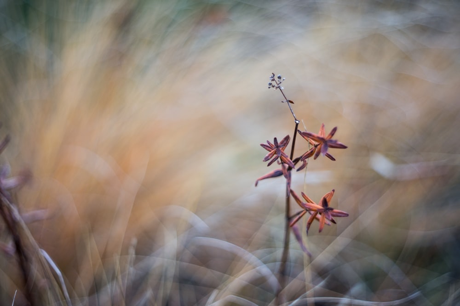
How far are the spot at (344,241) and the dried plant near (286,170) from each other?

Around 14.3 cm.

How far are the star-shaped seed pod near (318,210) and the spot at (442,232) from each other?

Around 18.3 cm.

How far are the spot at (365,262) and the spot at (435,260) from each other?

Around 5.6 cm.

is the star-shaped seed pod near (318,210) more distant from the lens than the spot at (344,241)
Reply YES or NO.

NO.

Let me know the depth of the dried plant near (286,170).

Around 24.1 cm.

